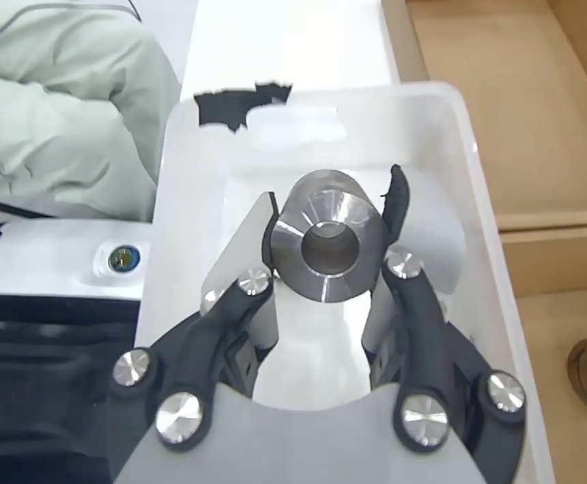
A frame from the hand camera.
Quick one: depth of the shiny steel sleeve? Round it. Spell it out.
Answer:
eleven centimetres
